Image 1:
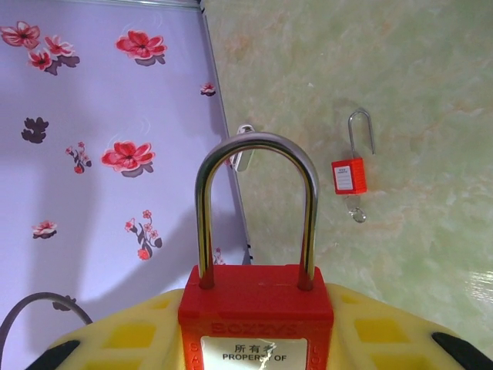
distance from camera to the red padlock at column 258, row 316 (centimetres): 7.2
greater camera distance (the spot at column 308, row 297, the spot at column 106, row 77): spot at column 106, row 77
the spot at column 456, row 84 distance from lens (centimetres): 27.6
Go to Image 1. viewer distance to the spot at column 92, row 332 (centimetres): 6.7
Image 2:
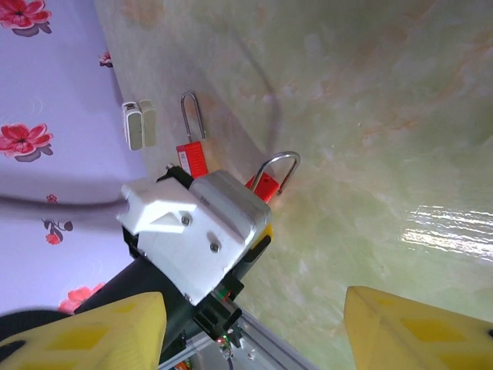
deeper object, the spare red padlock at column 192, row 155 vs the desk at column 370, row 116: spare red padlock
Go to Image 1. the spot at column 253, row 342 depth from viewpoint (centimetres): 7.4
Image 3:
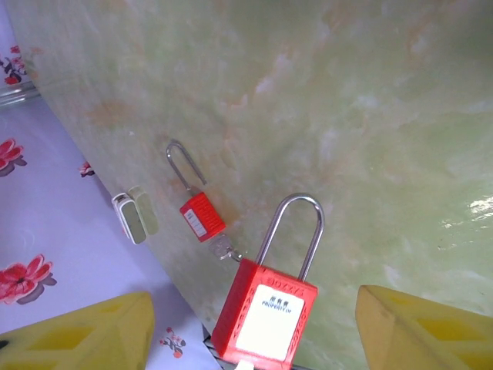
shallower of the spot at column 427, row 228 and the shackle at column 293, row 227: spot at column 427, row 228
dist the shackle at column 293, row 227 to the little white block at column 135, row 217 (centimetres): 38.7
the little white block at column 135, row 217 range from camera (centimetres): 54.0
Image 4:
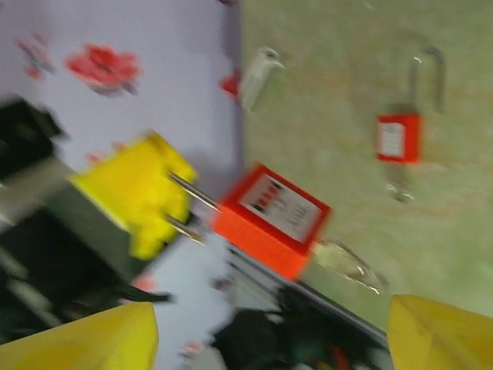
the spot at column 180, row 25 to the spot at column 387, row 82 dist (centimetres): 46.9
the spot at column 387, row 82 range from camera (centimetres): 37.9
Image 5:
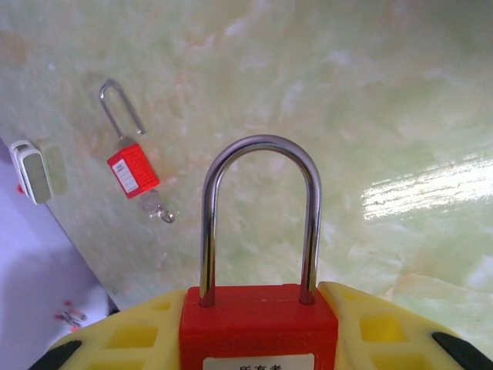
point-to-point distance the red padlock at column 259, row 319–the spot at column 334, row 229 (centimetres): 14.4
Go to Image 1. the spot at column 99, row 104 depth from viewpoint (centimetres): 68.4
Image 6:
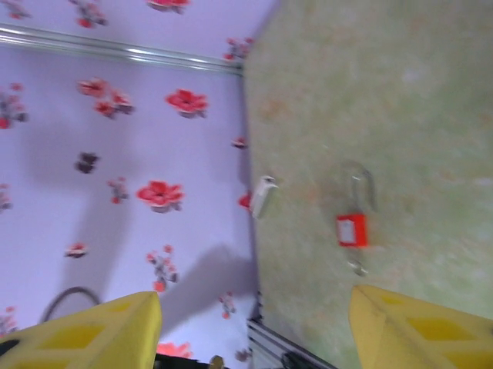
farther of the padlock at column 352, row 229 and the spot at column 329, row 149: spot at column 329, row 149
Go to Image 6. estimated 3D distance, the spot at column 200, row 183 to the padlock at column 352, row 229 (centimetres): 50.5
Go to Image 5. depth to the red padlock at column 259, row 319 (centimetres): 7.2
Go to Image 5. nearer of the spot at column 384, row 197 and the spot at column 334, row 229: spot at column 384, row 197
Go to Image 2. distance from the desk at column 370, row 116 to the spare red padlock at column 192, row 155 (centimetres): 24.2
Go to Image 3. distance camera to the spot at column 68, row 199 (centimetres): 68.9
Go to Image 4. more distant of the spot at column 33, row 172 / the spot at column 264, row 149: spot at column 264, row 149
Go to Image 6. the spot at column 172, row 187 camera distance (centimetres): 80.0
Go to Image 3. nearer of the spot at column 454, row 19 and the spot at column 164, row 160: spot at column 454, row 19
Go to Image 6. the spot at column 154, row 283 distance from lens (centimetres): 74.4
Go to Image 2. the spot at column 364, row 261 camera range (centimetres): 19.6
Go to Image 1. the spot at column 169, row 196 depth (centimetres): 74.5
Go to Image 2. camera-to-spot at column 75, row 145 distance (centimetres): 71.5
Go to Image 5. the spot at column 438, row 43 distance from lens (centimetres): 12.8
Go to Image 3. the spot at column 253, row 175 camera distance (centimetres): 24.0
